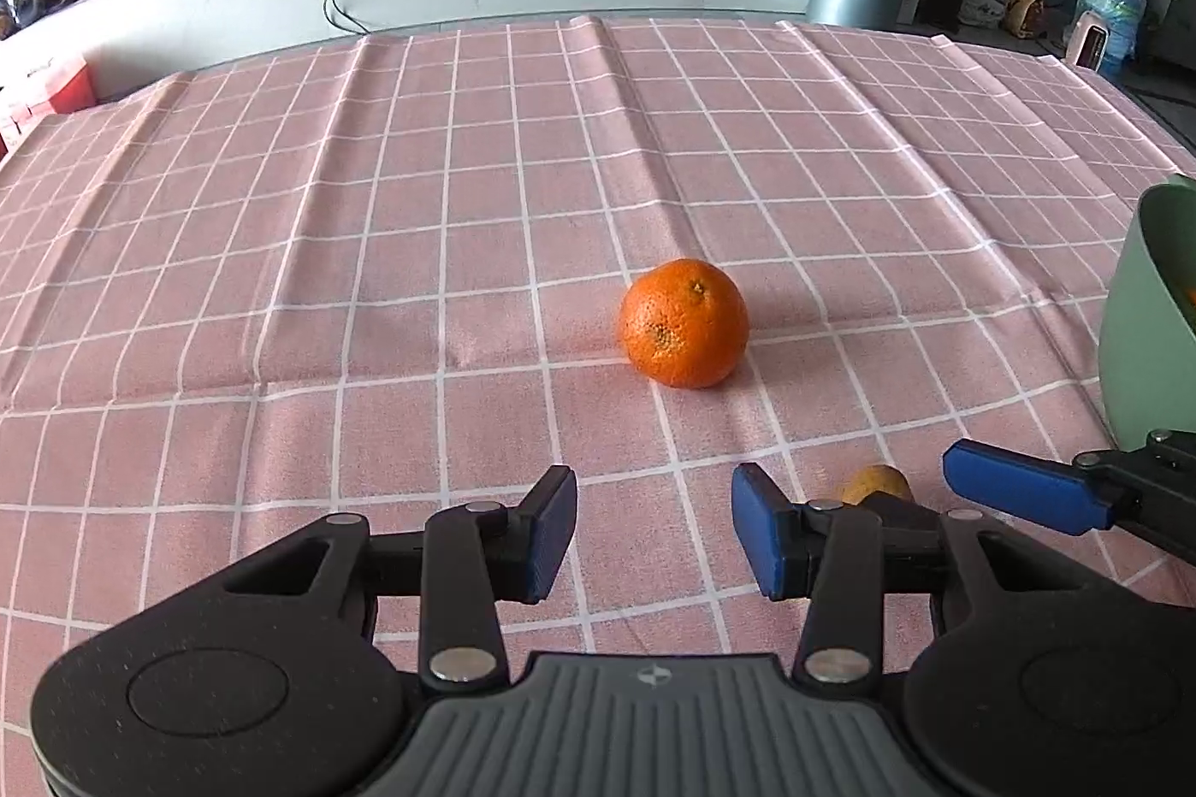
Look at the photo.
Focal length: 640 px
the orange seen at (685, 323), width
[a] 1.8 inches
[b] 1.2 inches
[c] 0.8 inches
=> [a] 1.8 inches
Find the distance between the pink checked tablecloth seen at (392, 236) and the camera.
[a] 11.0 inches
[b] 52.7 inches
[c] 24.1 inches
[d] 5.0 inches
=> [a] 11.0 inches
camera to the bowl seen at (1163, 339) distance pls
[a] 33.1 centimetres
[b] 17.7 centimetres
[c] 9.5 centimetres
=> [b] 17.7 centimetres
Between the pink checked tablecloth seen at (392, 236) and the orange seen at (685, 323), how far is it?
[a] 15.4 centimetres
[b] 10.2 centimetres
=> [a] 15.4 centimetres
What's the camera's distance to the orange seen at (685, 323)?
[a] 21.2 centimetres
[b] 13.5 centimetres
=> [a] 21.2 centimetres
